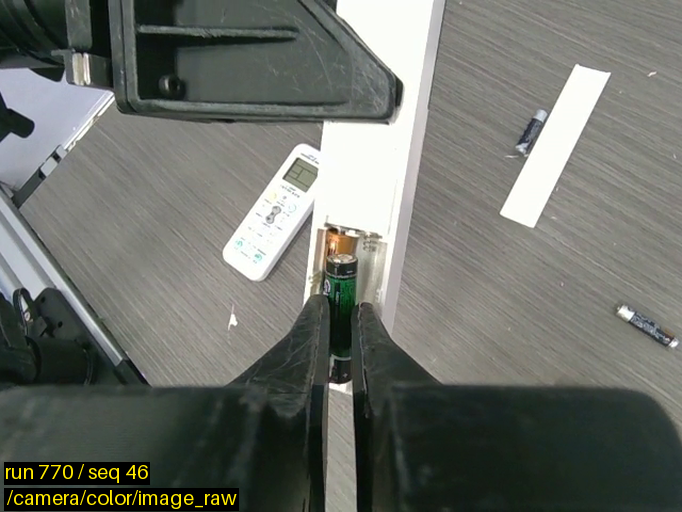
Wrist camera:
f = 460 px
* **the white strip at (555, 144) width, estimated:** 2.8 cm
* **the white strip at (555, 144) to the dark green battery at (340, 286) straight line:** 31.6 cm
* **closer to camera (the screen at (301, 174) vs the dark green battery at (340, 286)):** the dark green battery
